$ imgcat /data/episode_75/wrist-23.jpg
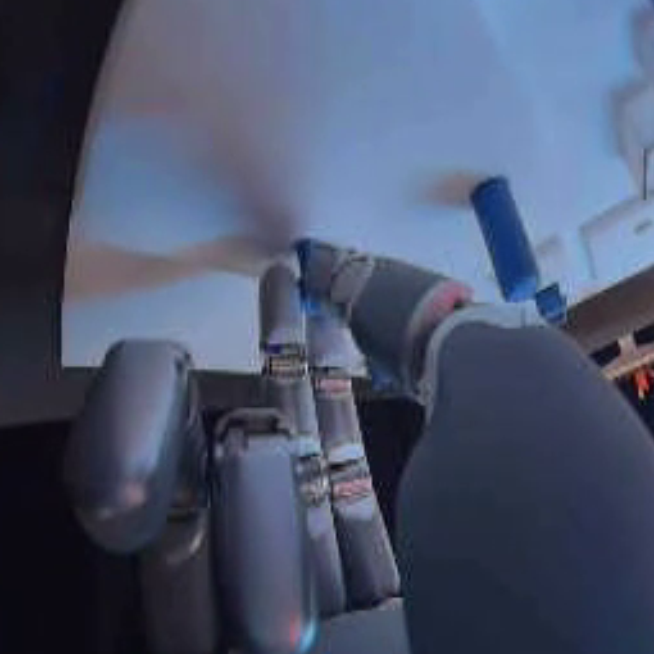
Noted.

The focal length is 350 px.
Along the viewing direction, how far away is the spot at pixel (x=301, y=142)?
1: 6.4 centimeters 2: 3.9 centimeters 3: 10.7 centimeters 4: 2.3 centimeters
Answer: 3
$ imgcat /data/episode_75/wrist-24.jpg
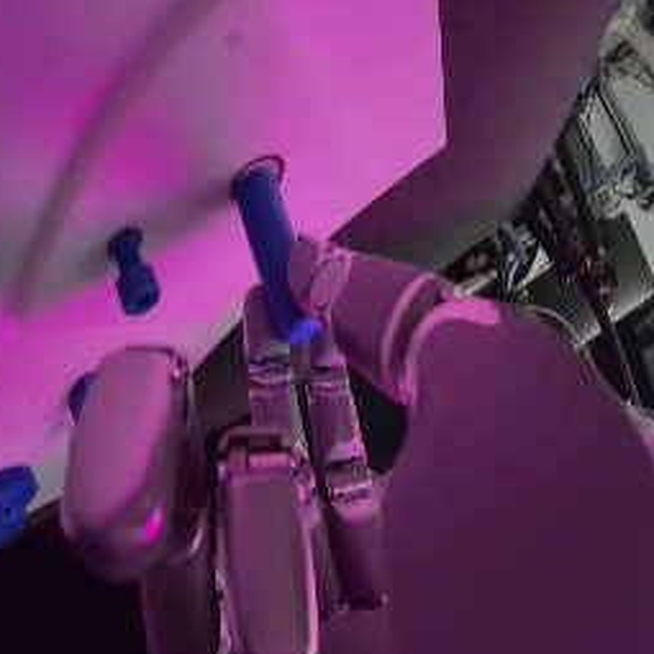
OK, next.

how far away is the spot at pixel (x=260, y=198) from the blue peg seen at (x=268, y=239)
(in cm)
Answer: 1.3 centimeters
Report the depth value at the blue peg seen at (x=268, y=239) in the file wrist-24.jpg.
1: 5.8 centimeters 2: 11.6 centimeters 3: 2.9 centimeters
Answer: 2
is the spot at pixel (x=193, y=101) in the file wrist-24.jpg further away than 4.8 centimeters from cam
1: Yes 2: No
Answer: 1
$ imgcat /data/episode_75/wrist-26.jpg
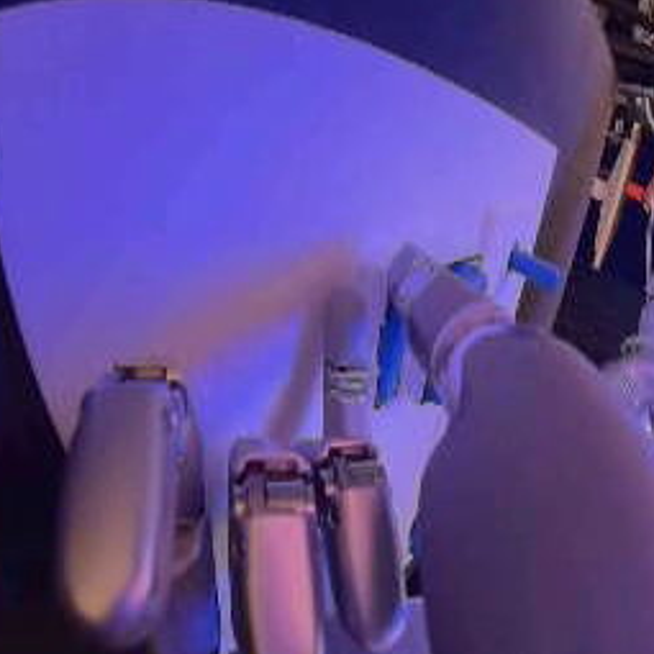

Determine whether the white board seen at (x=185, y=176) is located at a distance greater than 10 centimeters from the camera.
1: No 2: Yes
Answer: 1
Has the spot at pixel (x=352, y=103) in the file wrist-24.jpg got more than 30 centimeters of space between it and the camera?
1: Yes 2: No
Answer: 2
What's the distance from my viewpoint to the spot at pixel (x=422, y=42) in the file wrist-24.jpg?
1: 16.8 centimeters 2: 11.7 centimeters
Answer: 2
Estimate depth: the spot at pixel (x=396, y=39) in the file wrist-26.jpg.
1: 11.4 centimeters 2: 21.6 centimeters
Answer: 1
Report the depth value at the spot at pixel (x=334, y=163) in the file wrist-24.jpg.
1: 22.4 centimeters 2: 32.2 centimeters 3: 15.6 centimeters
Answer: 3
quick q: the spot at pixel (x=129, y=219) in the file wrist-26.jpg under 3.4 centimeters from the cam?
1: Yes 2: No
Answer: 2
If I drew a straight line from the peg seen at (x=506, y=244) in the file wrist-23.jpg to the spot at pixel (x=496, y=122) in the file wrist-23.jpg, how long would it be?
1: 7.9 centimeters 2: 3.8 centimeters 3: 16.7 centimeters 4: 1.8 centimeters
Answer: 2
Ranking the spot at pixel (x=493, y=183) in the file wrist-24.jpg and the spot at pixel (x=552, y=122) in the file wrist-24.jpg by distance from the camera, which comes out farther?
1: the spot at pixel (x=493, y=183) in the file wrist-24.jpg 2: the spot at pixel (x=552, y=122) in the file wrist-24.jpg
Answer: 1
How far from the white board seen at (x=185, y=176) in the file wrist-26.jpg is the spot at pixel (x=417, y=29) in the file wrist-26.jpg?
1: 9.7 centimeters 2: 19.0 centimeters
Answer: 1
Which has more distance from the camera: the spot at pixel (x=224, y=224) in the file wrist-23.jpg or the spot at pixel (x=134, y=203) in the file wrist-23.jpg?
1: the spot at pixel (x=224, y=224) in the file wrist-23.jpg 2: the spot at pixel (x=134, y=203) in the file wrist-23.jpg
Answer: 1
